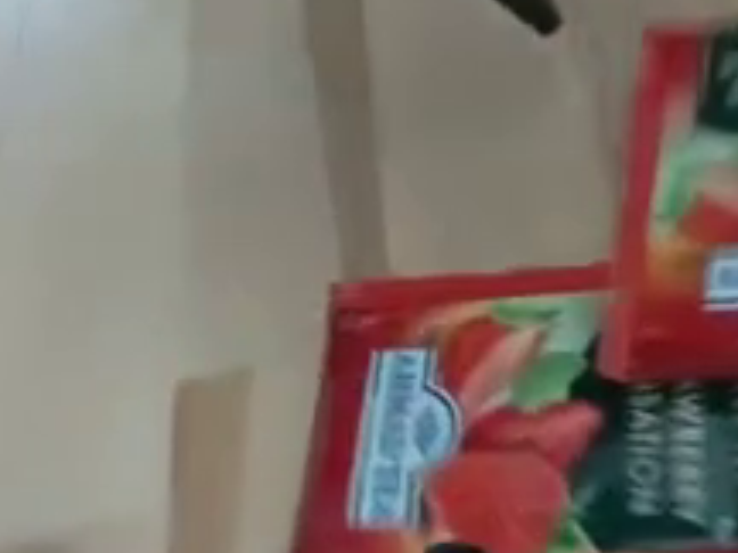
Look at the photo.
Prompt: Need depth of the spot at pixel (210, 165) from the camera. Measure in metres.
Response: Around 0.245 m.

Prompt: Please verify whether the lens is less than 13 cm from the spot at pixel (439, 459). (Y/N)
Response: N.

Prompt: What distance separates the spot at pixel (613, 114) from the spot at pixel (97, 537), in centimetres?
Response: Around 12.2 cm.

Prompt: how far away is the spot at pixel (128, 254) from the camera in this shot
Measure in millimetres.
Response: Around 237 mm.

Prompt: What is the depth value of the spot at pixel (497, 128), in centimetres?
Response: Around 22.1 cm.

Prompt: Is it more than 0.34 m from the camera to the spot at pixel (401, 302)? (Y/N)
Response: N.

